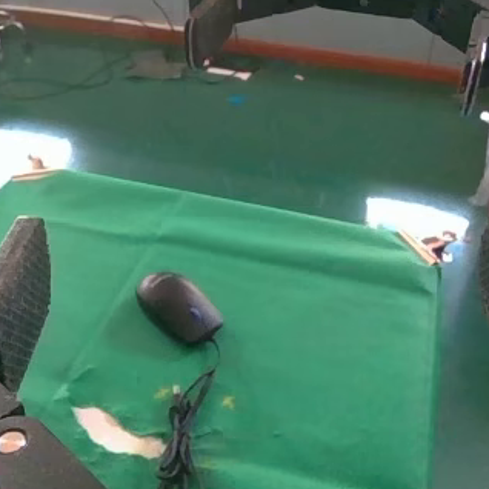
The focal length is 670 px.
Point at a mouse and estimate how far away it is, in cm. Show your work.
Position in the image: (176, 303)
Opposite edges: (147, 275), (210, 338)
Apparent size = √((210 − 147)² + (338 − 275)²) = 89 px
Physical size ≈ 9.7 cm
Distance = focal length × physical size ÷ apparent size = 670 × 9.7 ÷ 89 = 73.0 cm
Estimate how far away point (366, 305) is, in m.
0.738
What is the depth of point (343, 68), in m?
3.052
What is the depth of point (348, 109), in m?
2.689
